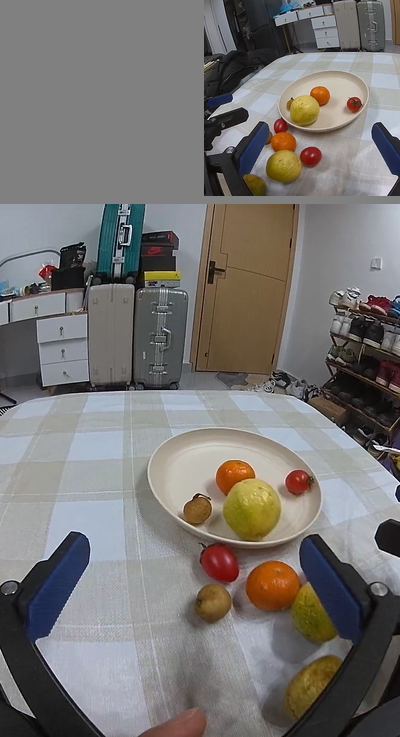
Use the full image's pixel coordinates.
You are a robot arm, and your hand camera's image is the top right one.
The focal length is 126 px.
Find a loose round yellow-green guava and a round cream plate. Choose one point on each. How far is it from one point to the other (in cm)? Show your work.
Loose round yellow-green guava: pixel (283, 166), depth ≈ 13.8 cm
Round cream plate: pixel (357, 78), depth ≈ 31.3 cm
Difference across the image ≈ 19.4 cm
Depth difference = 31.3 − 13.8 = 17.5 cm
Distance = √(difference across the image² + depth difference²) = √(19.4² + 17.5²) = 26.1 cm
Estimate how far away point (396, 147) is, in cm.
6.7
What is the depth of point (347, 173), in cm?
15.3
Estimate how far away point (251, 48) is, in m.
2.818
